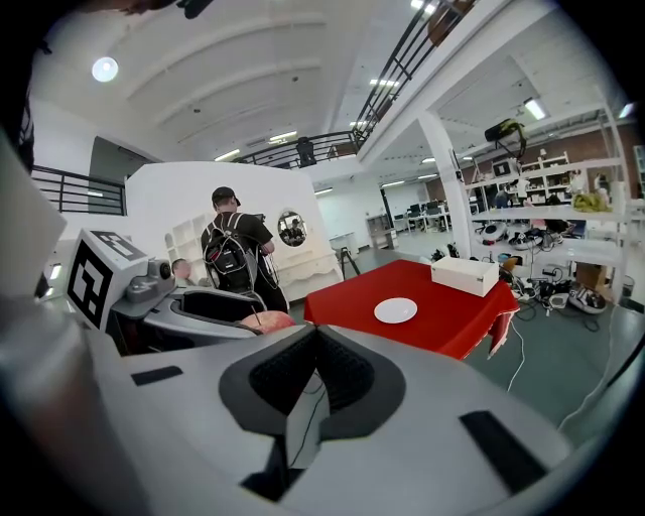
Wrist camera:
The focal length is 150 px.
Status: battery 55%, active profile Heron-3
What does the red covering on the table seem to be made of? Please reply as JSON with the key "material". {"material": "fabric"}
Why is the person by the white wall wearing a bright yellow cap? The cap that person is wearing is actually black, not yellow.
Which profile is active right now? The active profile is Heron-3.
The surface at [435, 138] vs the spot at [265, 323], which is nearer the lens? The spot at [265, 323]
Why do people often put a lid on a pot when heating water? A lid keeps heat and steam in, so the water boils sooner.
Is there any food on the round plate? No, it's empty.
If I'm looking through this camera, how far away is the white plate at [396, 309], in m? 0.50 metres
